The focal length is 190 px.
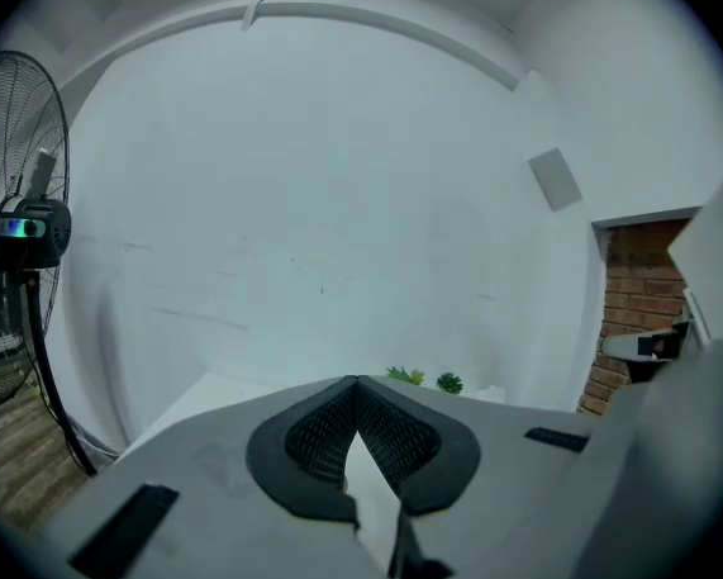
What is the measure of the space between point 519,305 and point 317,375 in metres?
0.663

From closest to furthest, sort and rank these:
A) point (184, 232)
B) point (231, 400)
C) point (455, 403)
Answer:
point (455, 403) → point (231, 400) → point (184, 232)

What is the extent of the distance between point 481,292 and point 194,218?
0.774 metres

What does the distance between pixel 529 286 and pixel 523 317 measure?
0.354 ft

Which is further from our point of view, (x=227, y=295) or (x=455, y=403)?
(x=227, y=295)

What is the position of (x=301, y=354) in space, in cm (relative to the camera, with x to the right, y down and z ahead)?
(-13.5, 14.9, 41.6)

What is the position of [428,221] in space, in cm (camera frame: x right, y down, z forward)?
(17.2, -17.3, 45.8)

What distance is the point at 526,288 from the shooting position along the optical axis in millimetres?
549

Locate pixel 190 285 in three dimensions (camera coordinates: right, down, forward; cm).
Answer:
(-39.5, -0.6, 35.1)

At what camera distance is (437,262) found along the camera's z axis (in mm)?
470

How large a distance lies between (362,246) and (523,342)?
66.0 centimetres

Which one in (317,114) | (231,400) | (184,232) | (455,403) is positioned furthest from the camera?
(317,114)

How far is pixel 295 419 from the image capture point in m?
0.064

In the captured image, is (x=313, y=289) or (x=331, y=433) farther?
(x=313, y=289)

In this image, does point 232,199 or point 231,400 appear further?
point 232,199

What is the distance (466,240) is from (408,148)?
0.962 feet

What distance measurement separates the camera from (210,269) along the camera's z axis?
360 mm

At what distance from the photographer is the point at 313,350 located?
42.0 centimetres

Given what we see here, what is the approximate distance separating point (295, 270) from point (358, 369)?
0.906 ft

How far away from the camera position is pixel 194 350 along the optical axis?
0.360 metres

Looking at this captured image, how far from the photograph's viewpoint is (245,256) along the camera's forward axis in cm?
37.6

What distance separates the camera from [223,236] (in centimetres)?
36.1

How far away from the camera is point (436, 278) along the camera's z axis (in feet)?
1.546
